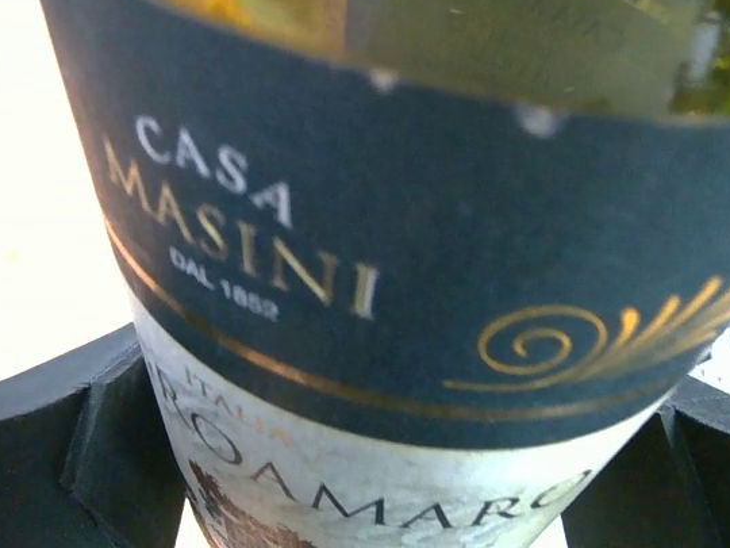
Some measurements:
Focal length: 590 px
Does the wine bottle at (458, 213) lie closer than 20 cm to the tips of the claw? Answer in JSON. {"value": true}
